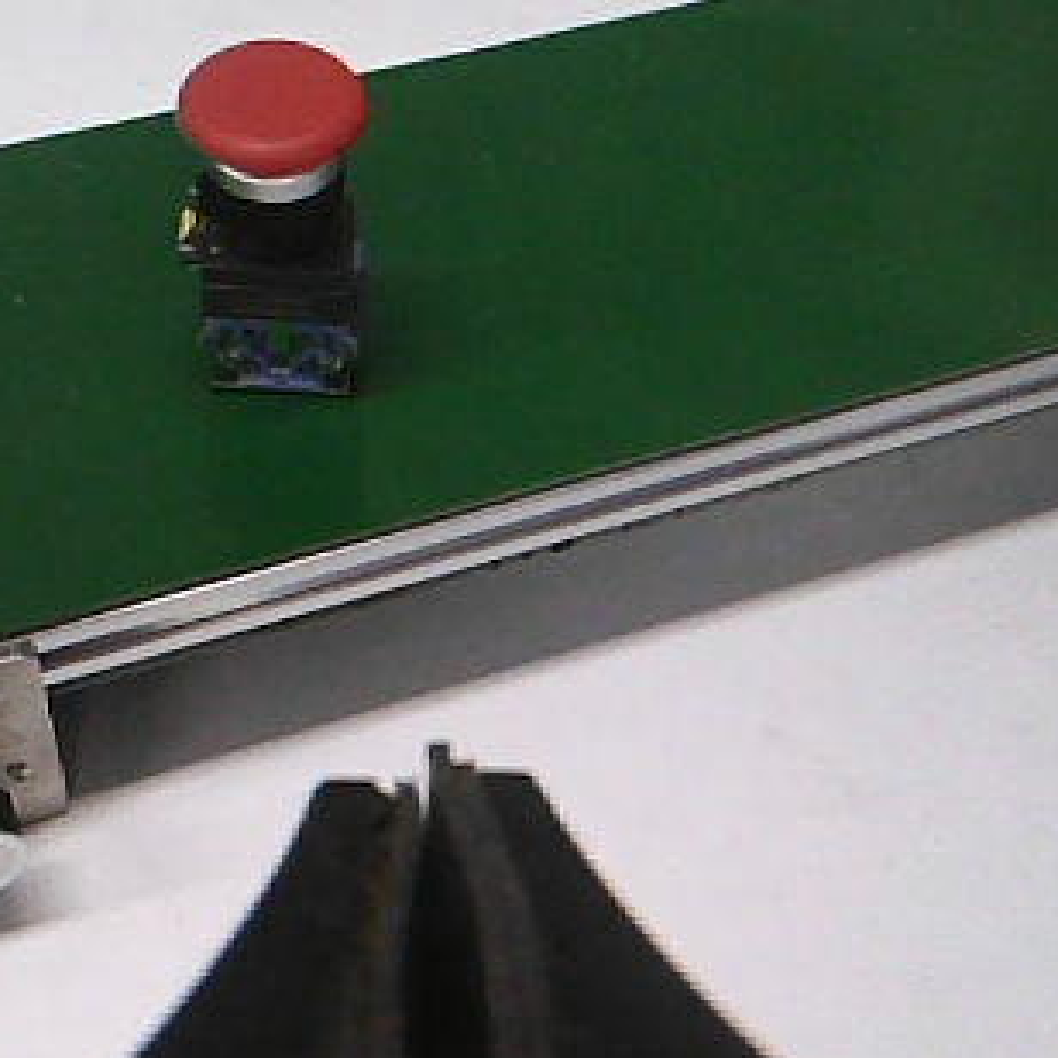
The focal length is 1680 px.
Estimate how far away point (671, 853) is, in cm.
39.2
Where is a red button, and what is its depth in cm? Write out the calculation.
Location: (269, 104)
Opposite edges: (180, 109), (365, 109)
Size in the image = 365 - 180 = 185 px
Real size ~ 3.6 cm
Depth = focal length * real size / size in the image = 1680 * 3.6 / 185 = 32.7 cm
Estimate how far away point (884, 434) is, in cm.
39.8
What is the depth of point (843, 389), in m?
0.388
